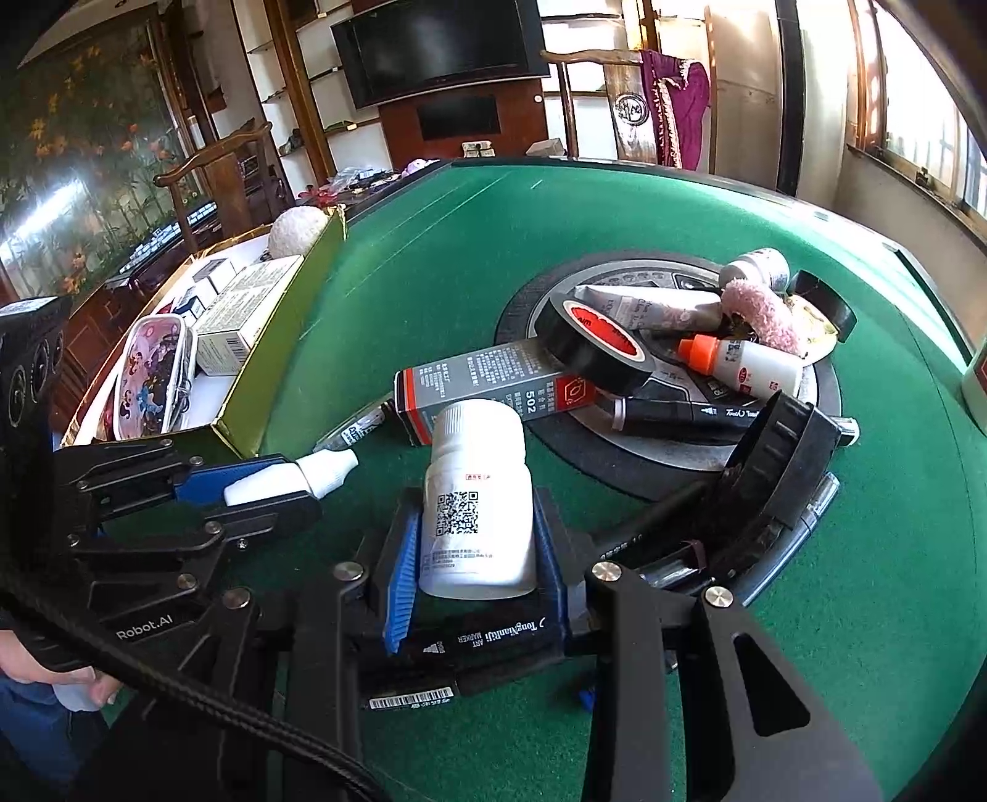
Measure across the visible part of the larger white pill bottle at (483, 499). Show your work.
Real span ≈ 3.0 cm
Endpoints: (424, 499), (532, 499)
Apparent span = 532 - 424 = 108 px
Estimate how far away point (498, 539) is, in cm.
9.1
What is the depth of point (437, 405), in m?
0.166
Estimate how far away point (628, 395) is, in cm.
16.2
